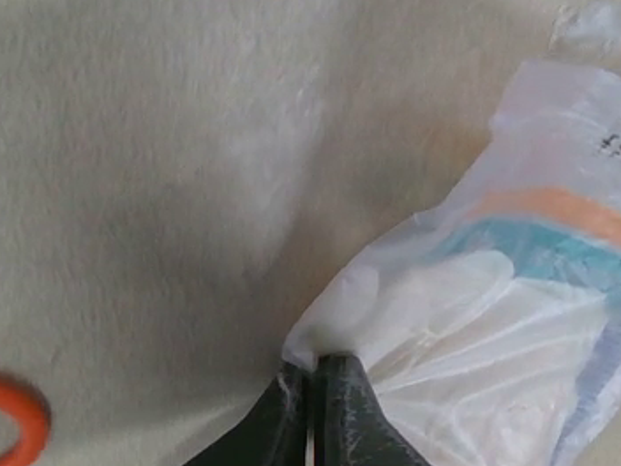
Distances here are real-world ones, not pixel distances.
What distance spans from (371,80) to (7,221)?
61 mm

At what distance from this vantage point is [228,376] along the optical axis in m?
0.145

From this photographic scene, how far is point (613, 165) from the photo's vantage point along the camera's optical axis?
0.142 meters

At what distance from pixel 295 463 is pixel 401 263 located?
0.057 m

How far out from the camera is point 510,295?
0.150 meters

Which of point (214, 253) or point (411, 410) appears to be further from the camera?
point (411, 410)

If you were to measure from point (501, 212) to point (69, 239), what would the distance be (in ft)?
0.253

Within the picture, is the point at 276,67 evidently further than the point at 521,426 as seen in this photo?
No

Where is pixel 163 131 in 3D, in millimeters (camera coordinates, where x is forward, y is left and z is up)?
(118, 22, 15)

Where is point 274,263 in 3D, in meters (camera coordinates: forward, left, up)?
(0.137, 0.006, -0.006)

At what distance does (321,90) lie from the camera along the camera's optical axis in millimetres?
124

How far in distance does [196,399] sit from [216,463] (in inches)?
2.12

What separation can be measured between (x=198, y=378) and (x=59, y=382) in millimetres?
25

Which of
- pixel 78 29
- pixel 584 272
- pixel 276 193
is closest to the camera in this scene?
pixel 78 29

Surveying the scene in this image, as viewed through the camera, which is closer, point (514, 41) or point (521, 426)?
point (514, 41)

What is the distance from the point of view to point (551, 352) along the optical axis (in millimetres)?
159

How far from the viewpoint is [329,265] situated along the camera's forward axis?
141 millimetres

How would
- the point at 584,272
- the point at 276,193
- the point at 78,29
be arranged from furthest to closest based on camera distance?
the point at 584,272, the point at 276,193, the point at 78,29

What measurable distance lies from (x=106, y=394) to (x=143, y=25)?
0.066m

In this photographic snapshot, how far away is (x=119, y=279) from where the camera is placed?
12.8 centimetres

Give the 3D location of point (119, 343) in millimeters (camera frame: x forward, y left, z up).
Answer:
(133, 33, -19)

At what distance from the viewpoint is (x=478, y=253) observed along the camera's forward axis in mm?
145

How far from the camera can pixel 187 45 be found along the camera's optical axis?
113 mm
